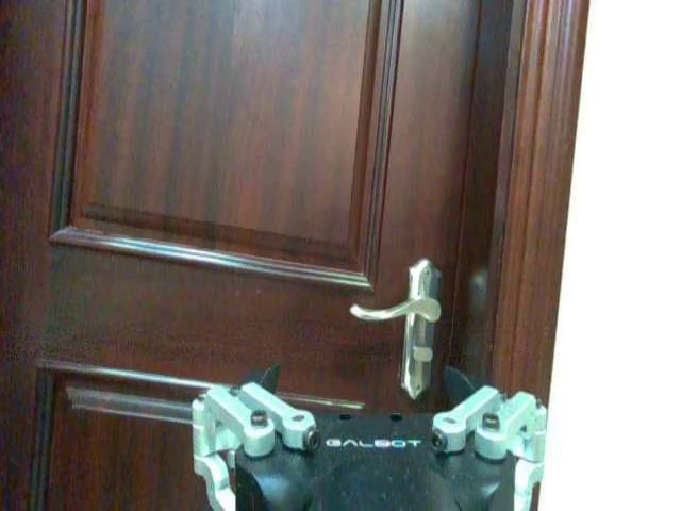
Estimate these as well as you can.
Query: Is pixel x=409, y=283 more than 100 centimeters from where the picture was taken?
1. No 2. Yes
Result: 1. No
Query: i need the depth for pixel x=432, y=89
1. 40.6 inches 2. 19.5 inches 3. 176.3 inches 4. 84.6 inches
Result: 2. 19.5 inches
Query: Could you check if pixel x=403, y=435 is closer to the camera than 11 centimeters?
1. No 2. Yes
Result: 1. No
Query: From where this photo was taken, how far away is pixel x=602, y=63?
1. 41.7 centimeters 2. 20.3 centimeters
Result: 1. 41.7 centimeters
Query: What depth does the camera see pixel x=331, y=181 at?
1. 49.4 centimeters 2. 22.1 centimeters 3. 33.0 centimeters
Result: 1. 49.4 centimeters
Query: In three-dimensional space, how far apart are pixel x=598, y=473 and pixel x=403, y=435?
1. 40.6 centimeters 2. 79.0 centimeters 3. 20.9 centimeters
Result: 1. 40.6 centimeters
